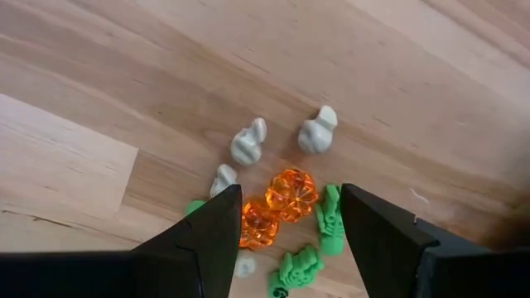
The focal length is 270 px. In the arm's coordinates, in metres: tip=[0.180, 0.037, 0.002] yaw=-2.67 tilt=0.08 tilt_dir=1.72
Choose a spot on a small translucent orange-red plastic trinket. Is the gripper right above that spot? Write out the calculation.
Small translucent orange-red plastic trinket: pixel (291, 195)
Going straight down, the gripper lands at: (295, 187)
Offset right in the image ~ -0.001 m
Offset up in the image ~ -0.003 m
Image right, in the arm's axes = (cos(yaw), sin(yaw)) = (cos(-2.67), sin(-2.67)) = (-0.891, -0.454)
Image up, in the arm's axes = (-sin(yaw), cos(yaw)) = (0.454, -0.891)
Move = offset right * image right + offset up * image up = -0.001 * (-0.891, -0.454) + (-0.003) * (0.454, -0.891) = (0.000, 0.003) m
New position = tip + move = (0.180, 0.037) + (0.000, 0.003) = (0.180, 0.040) m
Length of the move = sqrt(0.000**2 + 0.003**2) = 0.003 m
Lined up (within 0.02 m)? 0.003 < 0.02, so yes
